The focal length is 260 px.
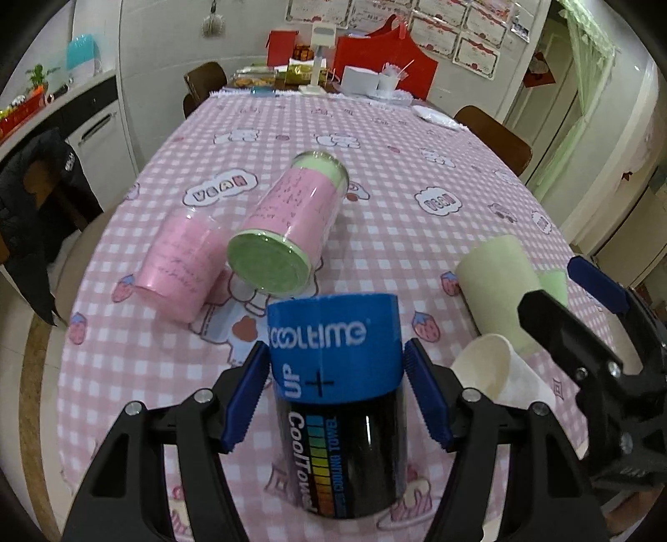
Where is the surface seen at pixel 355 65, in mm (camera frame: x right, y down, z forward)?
(81, -835, 749)

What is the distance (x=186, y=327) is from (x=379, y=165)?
345 mm

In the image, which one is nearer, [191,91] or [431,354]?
[431,354]

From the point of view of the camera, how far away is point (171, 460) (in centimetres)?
11.5

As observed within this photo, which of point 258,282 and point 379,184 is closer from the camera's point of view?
point 258,282

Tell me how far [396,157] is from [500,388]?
0.397m

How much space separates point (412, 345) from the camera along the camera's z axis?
0.345 ft

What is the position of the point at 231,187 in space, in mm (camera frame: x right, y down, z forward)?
(-125, -110, 279)

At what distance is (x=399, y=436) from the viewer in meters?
0.093

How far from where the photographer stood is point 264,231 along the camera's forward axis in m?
0.159

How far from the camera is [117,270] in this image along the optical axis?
186mm

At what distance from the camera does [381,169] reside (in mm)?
366

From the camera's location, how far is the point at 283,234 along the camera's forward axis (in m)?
0.162

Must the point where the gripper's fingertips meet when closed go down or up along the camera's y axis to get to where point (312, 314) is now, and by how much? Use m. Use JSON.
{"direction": "up", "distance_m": 0.022}

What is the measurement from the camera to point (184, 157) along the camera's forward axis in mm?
309

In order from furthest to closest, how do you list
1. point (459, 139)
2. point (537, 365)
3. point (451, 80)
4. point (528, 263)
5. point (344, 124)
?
point (451, 80)
point (459, 139)
point (344, 124)
point (537, 365)
point (528, 263)

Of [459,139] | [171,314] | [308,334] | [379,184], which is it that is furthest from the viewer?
[459,139]

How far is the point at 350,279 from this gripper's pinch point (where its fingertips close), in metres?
0.109

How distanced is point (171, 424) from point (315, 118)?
0.548m

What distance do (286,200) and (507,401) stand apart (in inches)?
7.97

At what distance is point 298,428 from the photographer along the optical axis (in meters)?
0.089

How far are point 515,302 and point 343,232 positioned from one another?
18.1 cm

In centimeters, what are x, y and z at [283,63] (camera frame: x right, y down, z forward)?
(-20.1, -83.2, 72.0)

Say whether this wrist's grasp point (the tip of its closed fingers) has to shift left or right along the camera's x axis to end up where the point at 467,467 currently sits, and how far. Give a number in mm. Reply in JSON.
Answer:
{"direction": "right", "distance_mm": 32}

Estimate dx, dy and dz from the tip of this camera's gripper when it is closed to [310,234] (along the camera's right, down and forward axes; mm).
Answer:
(-17, -66, 49)

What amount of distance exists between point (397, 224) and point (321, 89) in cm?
61.1
